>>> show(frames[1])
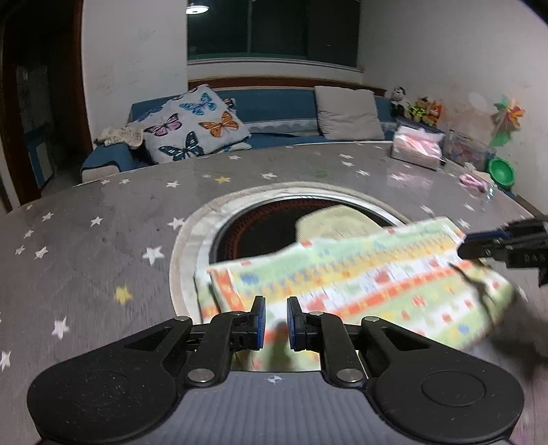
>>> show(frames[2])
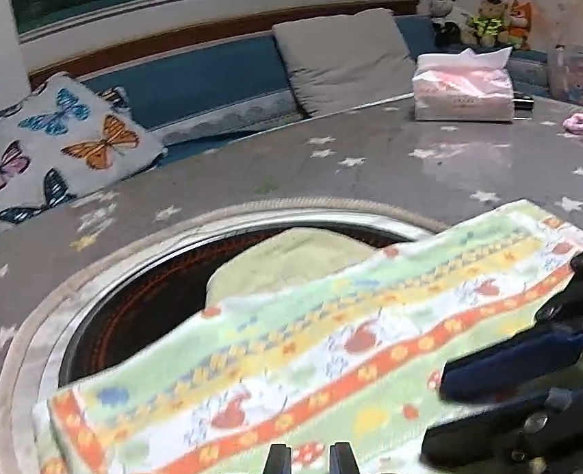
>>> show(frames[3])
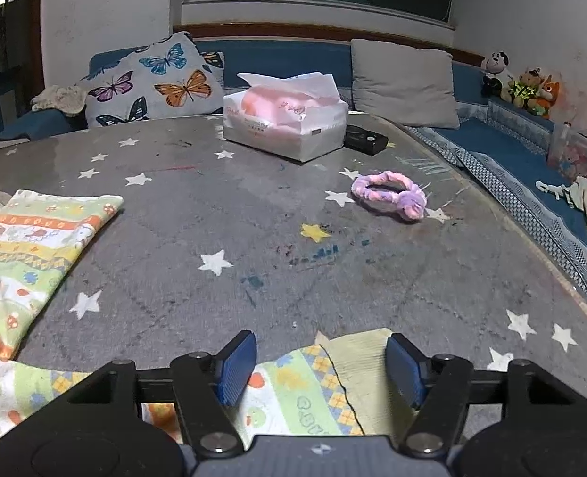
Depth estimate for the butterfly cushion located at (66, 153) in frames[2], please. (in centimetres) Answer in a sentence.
Its depth is about 140.5 cm.
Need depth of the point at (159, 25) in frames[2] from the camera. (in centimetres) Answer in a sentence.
The point at (159, 25) in frames[2] sits about 231.8 cm away.
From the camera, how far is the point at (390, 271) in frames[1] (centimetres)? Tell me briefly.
21.4 cm or so.
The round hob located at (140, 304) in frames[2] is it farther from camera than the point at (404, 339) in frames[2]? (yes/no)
yes
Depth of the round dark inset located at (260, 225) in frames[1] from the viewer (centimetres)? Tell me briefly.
Around 30.4 cm.
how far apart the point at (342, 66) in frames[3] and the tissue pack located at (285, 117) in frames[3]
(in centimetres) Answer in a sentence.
I'd say 158.3 cm.
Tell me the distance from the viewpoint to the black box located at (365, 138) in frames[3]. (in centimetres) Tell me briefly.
Looks like 39.7 cm.
